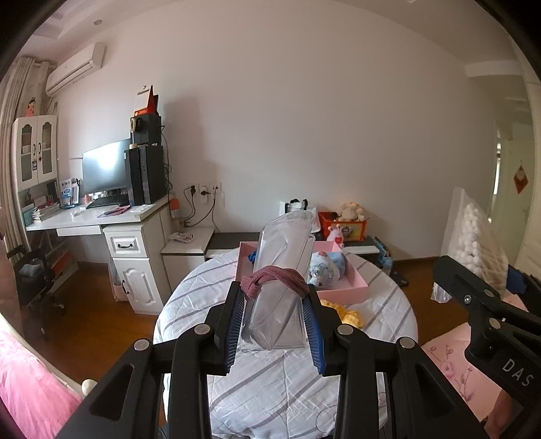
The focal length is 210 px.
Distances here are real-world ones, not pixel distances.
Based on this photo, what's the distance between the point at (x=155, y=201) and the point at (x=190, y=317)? Approx. 1.20 m
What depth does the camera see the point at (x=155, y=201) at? Approx. 1.33 m
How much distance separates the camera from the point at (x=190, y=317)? Approx. 0.41 m
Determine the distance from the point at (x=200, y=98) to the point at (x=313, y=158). Approx. 1.03 m
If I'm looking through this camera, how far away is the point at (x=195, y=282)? Approx. 0.53 m
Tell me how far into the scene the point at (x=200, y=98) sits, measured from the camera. Approx. 1.33 m
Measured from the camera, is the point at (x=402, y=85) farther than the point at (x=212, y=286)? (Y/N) Y
